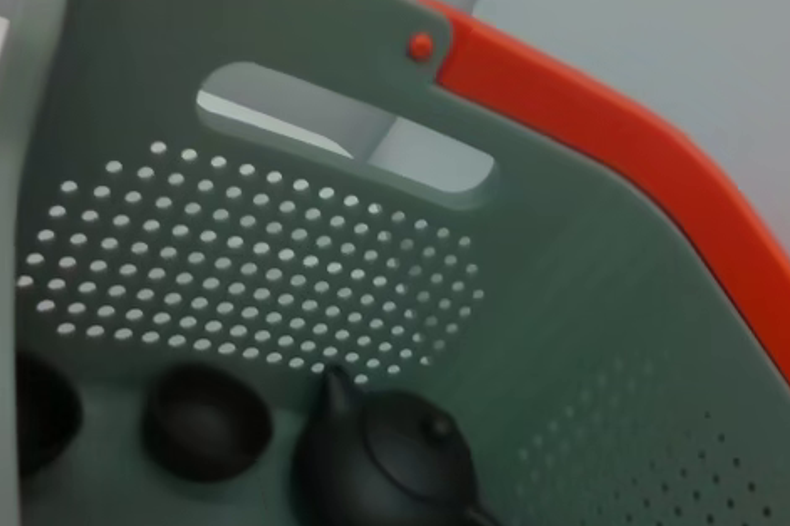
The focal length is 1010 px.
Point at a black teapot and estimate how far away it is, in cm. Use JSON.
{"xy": [389, 496], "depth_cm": 36.6}
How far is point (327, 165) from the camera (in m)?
0.33
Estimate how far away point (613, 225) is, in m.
0.38
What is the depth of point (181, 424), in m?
0.36
